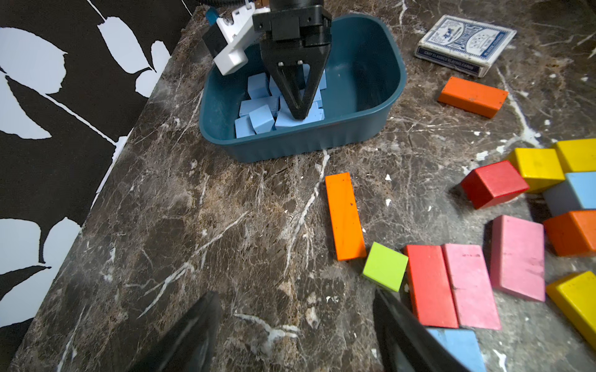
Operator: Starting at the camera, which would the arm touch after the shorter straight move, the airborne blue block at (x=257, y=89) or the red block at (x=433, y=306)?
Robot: the red block
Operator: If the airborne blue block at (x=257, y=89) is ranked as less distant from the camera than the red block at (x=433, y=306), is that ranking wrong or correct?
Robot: wrong
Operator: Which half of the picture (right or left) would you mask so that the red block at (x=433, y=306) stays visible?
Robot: left
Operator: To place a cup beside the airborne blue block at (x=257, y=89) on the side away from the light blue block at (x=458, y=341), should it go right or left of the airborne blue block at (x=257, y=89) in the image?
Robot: left
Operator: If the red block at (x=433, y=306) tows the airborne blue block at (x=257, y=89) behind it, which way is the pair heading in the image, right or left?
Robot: right
